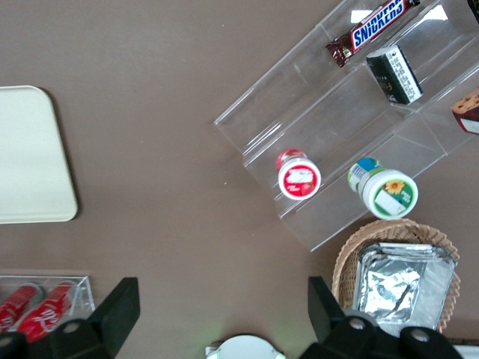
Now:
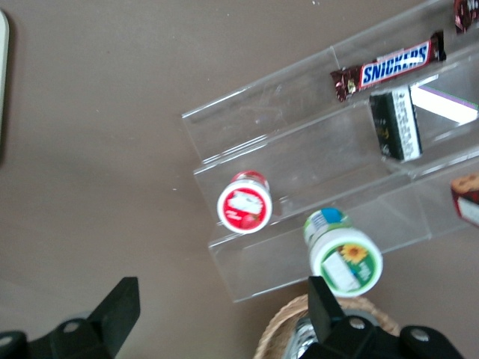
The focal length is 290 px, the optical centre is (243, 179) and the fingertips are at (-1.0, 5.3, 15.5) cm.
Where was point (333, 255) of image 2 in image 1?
[380, 193]
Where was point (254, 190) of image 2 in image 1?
[303, 165]
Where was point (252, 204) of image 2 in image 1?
[305, 175]
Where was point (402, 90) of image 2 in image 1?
[393, 50]
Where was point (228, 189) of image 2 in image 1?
[284, 170]
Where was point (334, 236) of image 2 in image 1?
[377, 179]
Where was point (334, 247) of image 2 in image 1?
[379, 187]
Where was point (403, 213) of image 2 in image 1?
[420, 143]
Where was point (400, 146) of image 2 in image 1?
[403, 93]
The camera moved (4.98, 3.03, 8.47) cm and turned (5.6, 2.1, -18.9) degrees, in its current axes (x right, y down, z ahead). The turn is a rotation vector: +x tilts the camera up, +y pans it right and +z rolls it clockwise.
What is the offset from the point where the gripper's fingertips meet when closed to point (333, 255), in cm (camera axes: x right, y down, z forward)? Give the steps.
In image 1: (380, 193)
Lens distortion: small, but the shift is too small to rely on once the turn is undone
Estimated depth ≈ 22.9 cm
Right of the camera = (x - centre x) · depth / focal length = (333 - 243) · 22.9 / 290 = 7.1 cm
Down from the camera = (y - centre y) · depth / focal length = (255 - 179) · 22.9 / 290 = 6.0 cm
From the fingertips = (right, down, depth) - fingertips = (7.1, 6.0, 22.9) - (-1.0, 5.3, 15.5) = (8.1, 0.7, 7.4) cm
Is that point where the fingertips would close? no
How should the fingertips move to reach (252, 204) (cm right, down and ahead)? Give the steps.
In image 1: (305, 175)
Lens distortion: small
With the camera's turn undone = (305, 175) rotated by (-5.6, -2.1, 18.9) degrees = (288, 221)
Parallax in x = 288 - 252 = 36 px
Pixels from centre = 288 - 243 = 45 px
Depth = (focal length · move right - pixels from centre · move ahead) / parallax = (290 · 4.98 - 45 · 8.47) / 36 = (1444.2 - 381.15) / 36 = 1063.05 / 36 = 29.5 cm
Right of the camera = (x - centre x) · depth / focal length = (252 - 243) · 29.5 / 290 = 0.9 cm
Down from the camera = (y - centre y) · depth / focal length = (204 - 179) · 29.5 / 290 = 2.5 cm
From the fingertips = (right, down, depth) - fingertips = (0.9, 2.5, 29.5) - (-1.0, 5.3, 15.5) = (1.9, -2.8, 14.0) cm
Is that point where the fingertips would close? no
